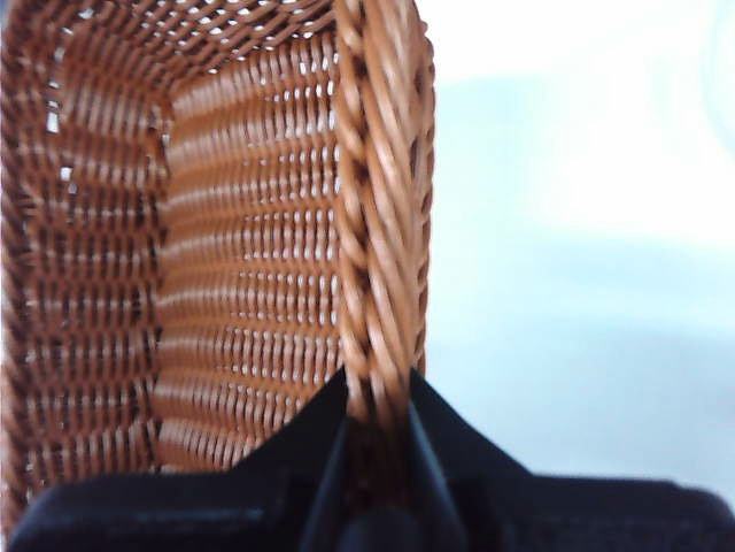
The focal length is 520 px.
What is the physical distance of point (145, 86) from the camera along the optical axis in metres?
0.251

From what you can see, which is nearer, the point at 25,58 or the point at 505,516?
the point at 505,516

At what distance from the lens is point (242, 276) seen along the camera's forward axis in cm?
22.4

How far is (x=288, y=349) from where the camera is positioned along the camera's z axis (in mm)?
203

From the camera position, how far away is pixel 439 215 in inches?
13.39

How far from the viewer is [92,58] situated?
233mm

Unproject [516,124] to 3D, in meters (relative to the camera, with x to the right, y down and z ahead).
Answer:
(0.092, -0.098, 0.341)

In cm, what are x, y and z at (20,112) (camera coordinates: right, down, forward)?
(-15.0, -6.8, 21.9)

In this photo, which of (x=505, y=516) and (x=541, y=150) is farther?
(x=541, y=150)

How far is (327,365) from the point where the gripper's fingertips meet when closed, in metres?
0.071

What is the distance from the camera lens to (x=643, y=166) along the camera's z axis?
301 millimetres

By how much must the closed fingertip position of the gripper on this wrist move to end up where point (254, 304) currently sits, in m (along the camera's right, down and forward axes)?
(-0.053, -0.017, 0.095)

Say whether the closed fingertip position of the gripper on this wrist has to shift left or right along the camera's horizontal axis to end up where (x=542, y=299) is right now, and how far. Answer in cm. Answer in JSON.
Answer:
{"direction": "right", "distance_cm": 9.4}

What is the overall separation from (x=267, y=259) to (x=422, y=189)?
0.109 meters

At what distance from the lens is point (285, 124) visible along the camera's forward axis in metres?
0.213

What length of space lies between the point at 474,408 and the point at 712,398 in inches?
4.55

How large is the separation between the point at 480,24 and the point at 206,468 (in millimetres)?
341

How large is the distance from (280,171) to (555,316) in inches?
6.82

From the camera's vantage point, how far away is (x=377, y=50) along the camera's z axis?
112 millimetres

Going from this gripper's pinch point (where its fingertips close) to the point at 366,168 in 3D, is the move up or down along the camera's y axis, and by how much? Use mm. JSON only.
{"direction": "up", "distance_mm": 53}

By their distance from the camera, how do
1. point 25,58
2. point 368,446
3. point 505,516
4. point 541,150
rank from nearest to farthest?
point 505,516, point 368,446, point 25,58, point 541,150

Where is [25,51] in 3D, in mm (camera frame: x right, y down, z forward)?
(-146, -93, 215)

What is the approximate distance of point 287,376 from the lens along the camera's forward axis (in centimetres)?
20.2

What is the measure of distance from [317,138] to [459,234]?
0.151 metres

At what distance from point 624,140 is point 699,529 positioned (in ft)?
0.985

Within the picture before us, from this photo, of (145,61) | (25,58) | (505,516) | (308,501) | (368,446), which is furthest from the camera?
(145,61)
